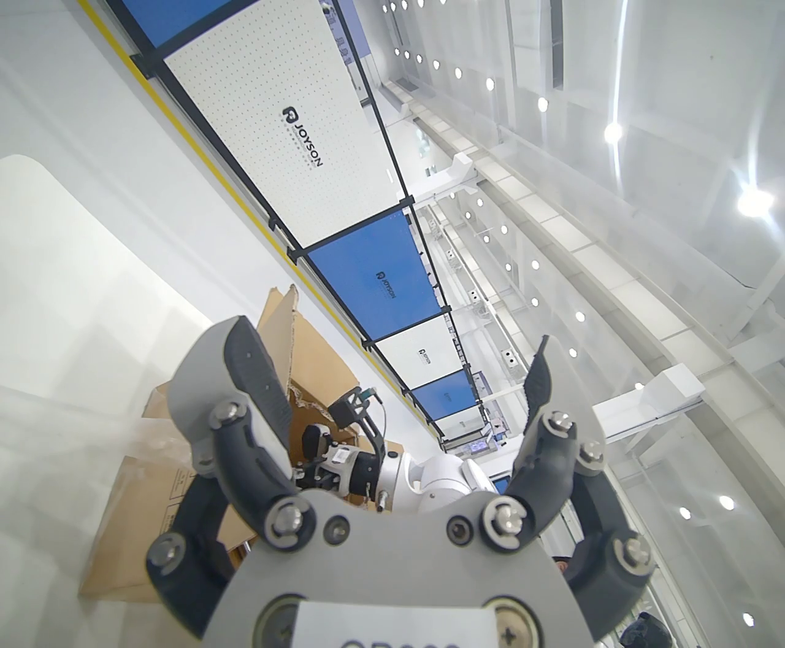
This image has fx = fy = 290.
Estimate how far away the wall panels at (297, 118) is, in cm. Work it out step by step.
True size ≈ 93.9 cm
Edges: (231, 155), (354, 87)
Size in the image = √((354 − 231)² + (155 − 87)²) = 141 px
Distance = focal length × true size / size in the image = 290 × 93.9 / 141 = 193.1 cm
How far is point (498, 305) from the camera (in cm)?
798.1
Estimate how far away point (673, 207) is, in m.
4.327
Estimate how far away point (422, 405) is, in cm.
484.0
